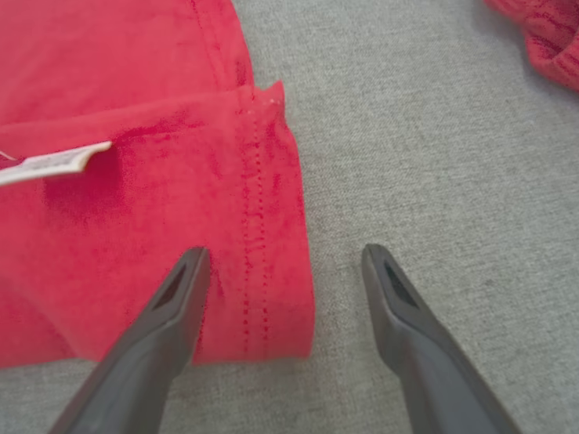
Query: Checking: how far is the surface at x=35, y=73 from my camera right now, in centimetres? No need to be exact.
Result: Maybe 15 cm.
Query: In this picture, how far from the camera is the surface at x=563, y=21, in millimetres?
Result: About 149 mm from the camera.
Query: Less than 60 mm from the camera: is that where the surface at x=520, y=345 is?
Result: No.
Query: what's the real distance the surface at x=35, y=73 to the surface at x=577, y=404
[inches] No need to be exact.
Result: Close to 9 in.
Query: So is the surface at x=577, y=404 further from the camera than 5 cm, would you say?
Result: Yes.
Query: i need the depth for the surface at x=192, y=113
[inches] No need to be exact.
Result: That's 5 in.
